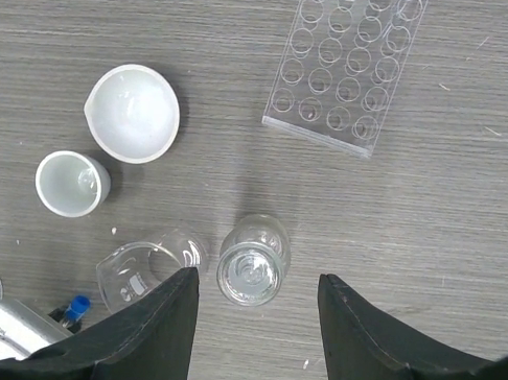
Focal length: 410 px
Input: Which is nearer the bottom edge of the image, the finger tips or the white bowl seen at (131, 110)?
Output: the finger tips
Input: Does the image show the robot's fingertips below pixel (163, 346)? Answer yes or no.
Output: no
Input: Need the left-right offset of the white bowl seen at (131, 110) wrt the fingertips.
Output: left: 9.1 cm
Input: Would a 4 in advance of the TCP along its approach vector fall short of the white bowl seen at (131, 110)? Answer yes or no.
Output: yes
